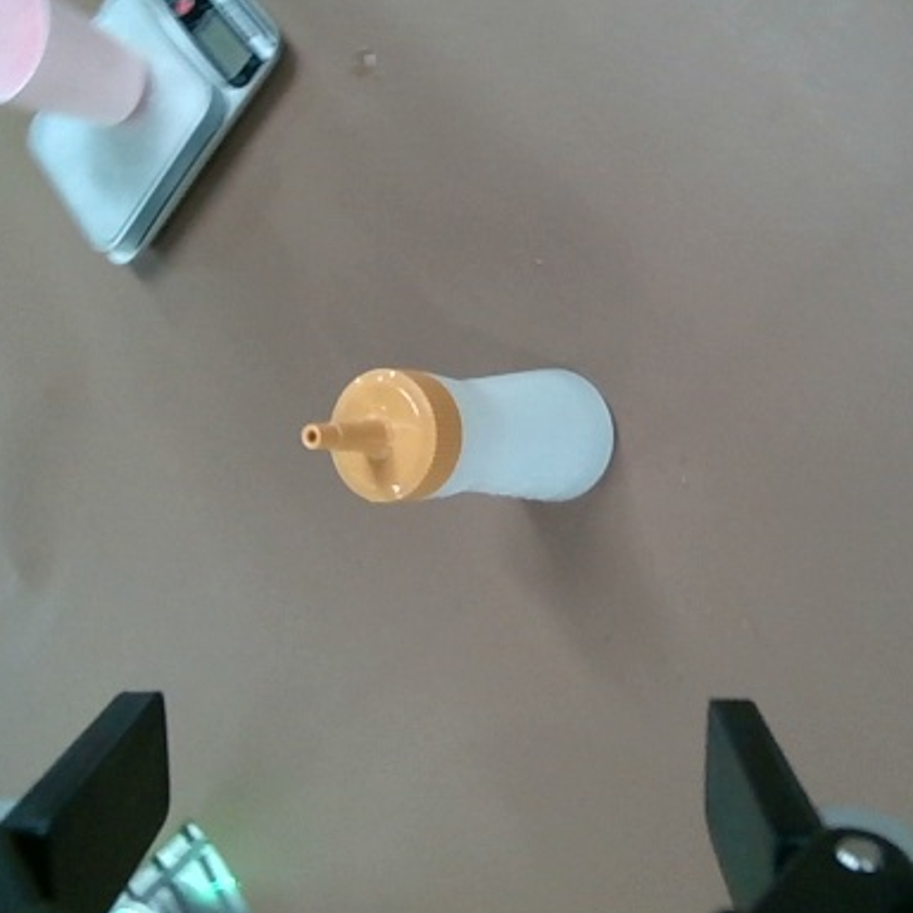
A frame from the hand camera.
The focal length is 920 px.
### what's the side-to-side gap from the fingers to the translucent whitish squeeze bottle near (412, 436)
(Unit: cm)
Left 2.3 cm.

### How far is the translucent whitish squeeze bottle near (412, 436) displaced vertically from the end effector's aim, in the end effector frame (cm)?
Up 1.7 cm.

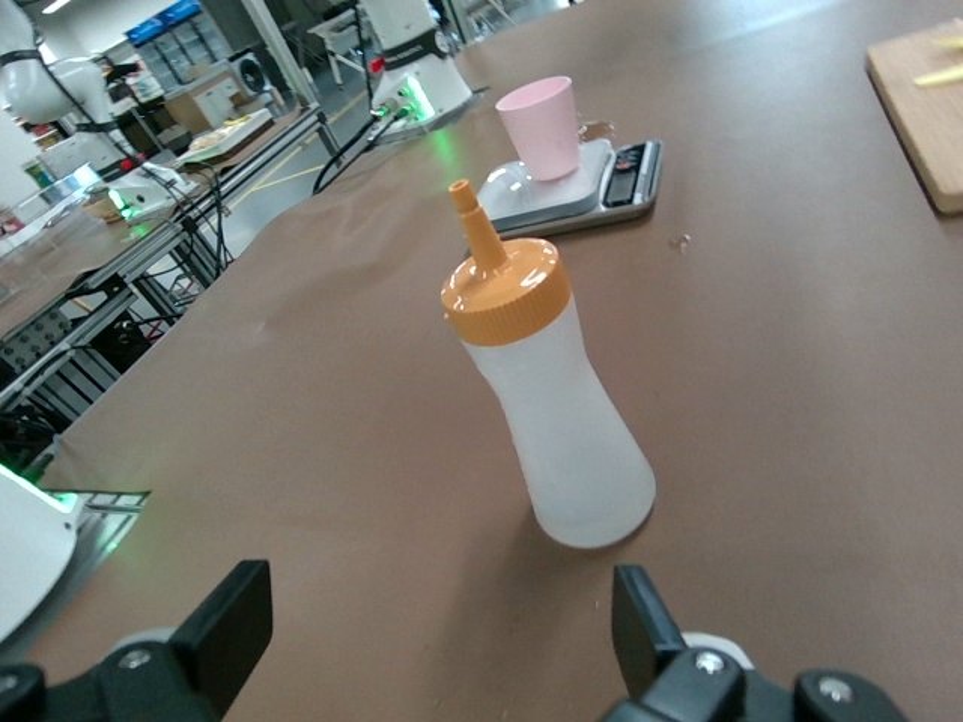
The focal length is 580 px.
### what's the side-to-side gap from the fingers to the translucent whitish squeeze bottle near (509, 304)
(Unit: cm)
Right 2.1 cm.

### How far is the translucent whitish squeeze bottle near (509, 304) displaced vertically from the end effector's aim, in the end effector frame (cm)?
Up 7.5 cm.

